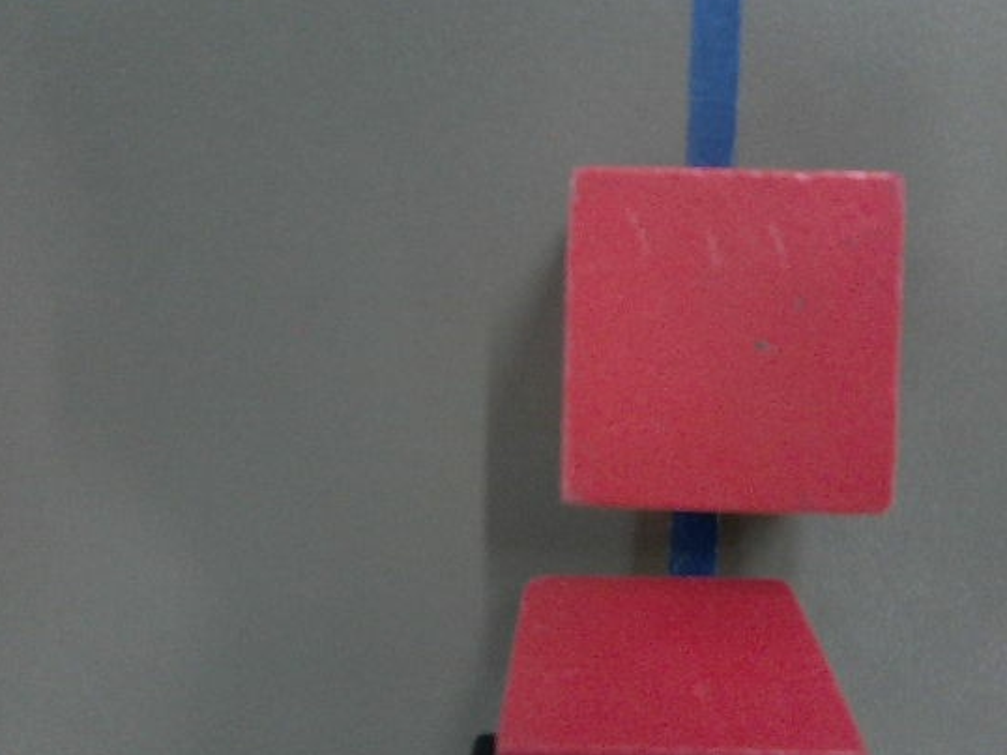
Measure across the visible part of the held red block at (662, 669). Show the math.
Physical size ≈ 4.9 cm
Endpoints: (508, 669), (831, 669)
Size in pixels = 831 - 508 = 323 px
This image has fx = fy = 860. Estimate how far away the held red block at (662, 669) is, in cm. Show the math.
Distance from the camera = focal length × physical size / size in pixels = 860 × 4.9 / 323 = 13.0 cm
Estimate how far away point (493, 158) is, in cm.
17.8
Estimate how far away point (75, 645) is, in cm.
18.8
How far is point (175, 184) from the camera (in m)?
0.181
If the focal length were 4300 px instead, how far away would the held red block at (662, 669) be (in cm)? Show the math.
Distance from the camera = focal length × physical size / size in pixels = 4300 × 4.9 / 323 = 65.2 cm
